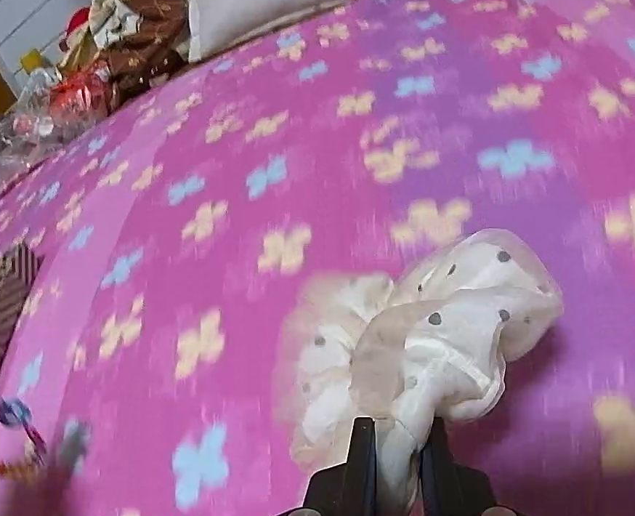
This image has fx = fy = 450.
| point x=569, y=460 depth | 13.1 centimetres |
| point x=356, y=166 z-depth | 30.9 centimetres |
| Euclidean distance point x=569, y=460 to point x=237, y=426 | 14.9 centimetres |
